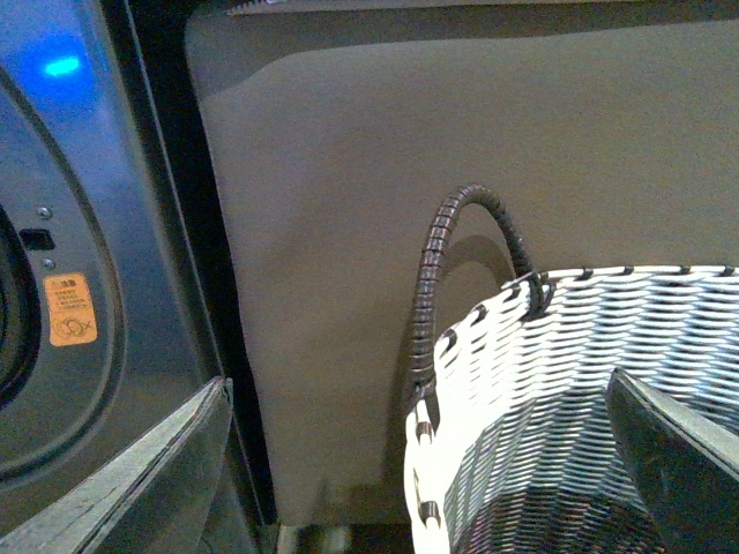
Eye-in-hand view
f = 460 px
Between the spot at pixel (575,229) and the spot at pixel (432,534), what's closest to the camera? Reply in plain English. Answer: Looks like the spot at pixel (432,534).
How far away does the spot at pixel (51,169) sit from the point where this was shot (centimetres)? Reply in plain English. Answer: I'd estimate 28.5 cm.
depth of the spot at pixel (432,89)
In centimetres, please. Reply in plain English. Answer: Close to 27.4 cm.
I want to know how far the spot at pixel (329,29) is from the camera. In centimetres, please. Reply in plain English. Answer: Around 26.0 cm.
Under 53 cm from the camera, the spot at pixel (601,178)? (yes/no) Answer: yes
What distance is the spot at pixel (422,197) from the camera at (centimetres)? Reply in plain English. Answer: I'd say 30.7 cm.
